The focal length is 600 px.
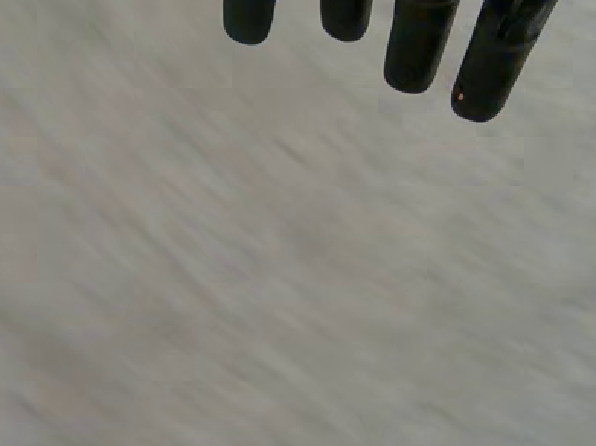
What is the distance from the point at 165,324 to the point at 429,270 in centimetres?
25.6

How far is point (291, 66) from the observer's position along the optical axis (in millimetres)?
543

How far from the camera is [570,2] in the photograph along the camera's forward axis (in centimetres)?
59.3

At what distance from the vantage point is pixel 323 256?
0.57 meters

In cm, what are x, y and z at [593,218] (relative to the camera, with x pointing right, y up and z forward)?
(28.8, 0.3, 62.5)

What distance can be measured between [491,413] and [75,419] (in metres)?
0.41

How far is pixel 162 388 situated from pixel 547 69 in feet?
1.54

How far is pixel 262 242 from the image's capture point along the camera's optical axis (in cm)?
55.4

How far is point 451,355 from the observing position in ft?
2.00

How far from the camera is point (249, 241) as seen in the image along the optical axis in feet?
1.81

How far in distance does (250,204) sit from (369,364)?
19.6 cm

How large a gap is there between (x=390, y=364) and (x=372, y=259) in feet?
0.35

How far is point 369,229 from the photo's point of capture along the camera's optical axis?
1.889ft

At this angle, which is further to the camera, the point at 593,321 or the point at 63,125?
the point at 593,321

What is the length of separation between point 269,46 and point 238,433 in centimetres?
36.1

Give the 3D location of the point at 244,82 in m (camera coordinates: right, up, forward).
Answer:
(-0.048, 0.123, 0.535)

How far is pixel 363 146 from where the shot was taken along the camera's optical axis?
0.57 metres

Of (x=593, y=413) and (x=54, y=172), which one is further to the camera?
(x=593, y=413)

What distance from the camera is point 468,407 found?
0.62 metres

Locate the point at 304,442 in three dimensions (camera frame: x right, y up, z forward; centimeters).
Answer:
(0.6, -21.6, 58.4)
